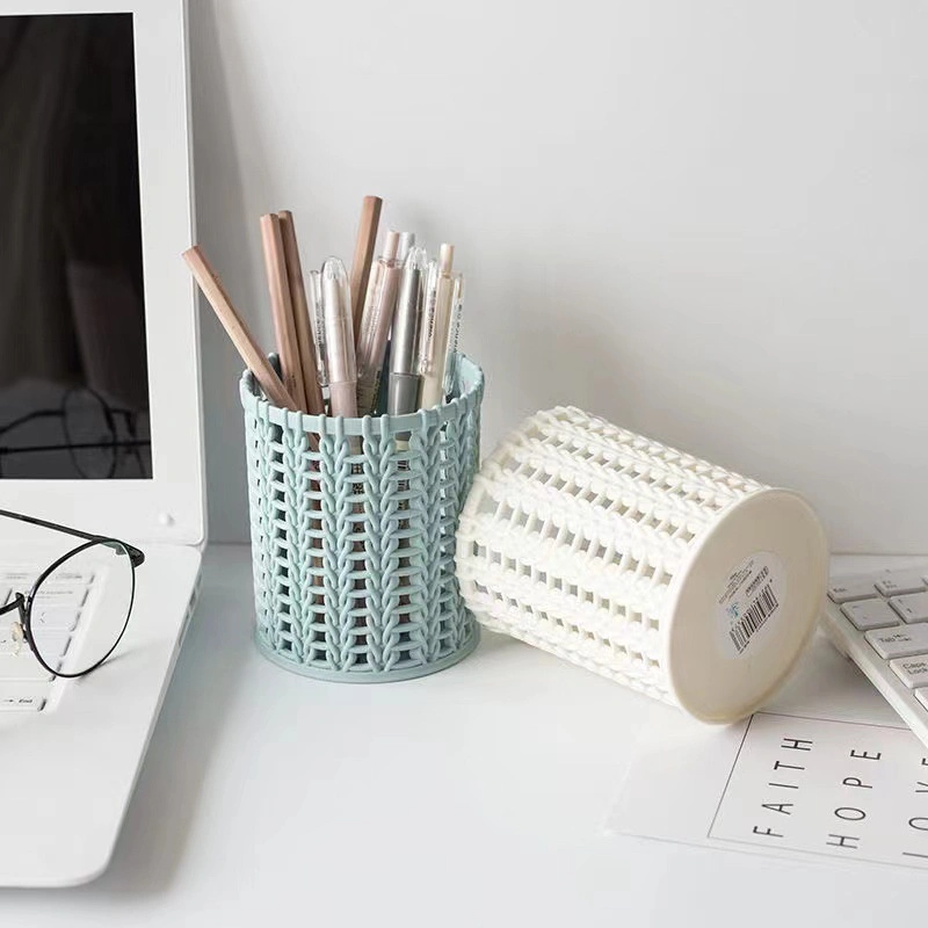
> What's the camera's distance to the silver pen at x=407, y=336?
747mm
> What is the depth value of the beige pencil at x=301, y=314?
750mm
> Calculate the distance from the overturned white pen holder at x=642, y=564 to the mint green pen holder at x=361, y=534.
102mm
> Estimate the true distance between point x=196, y=669 and the beige pencil at x=301, y=314.
135mm
> Distance of the silver pen at x=407, y=336 relative to point x=679, y=59?
147mm
